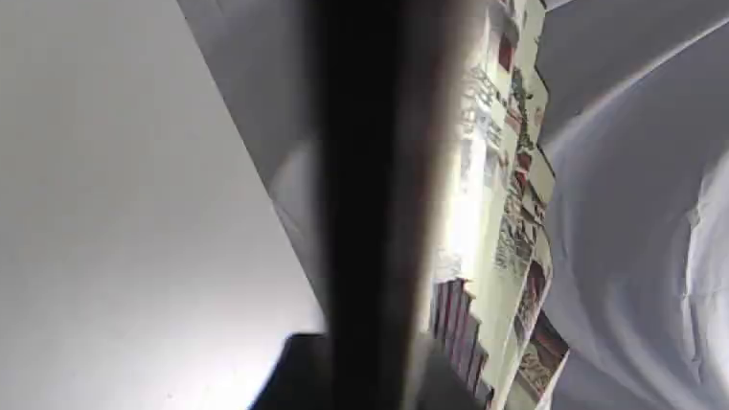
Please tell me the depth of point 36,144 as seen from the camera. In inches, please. About 18.0 in.
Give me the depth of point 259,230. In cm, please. About 73.1 cm.
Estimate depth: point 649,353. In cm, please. About 217.8 cm.
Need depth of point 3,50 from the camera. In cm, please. About 43.8 cm.
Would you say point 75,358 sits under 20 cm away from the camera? No.
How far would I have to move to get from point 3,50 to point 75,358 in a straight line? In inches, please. About 6.9 in.
